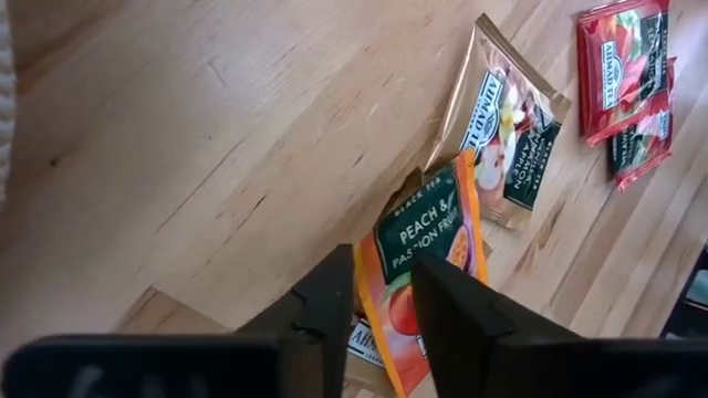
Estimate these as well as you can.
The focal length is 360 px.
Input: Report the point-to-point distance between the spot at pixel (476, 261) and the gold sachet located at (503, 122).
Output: Close to 5.8cm.
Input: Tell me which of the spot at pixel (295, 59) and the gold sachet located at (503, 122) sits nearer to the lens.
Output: The spot at pixel (295, 59) is nearer the lens.
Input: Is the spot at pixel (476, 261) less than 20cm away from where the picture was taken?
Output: Yes.
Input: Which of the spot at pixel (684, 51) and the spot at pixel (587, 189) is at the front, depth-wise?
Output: The spot at pixel (587, 189) is closer to the camera.
